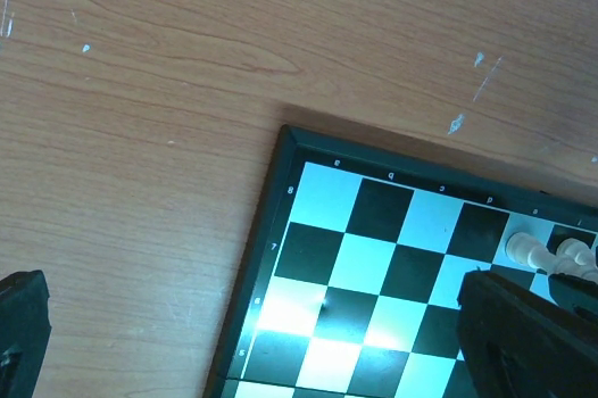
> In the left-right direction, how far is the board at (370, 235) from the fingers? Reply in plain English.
The arm's lateral step to align the jaws with the board at (370, 235) is 0.063 m to the right.
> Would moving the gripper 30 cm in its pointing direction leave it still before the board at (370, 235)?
no
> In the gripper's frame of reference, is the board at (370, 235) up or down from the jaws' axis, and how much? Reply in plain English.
The TCP, moving up or down in the gripper frame to center on the board at (370, 235), needs to go 0.078 m down.
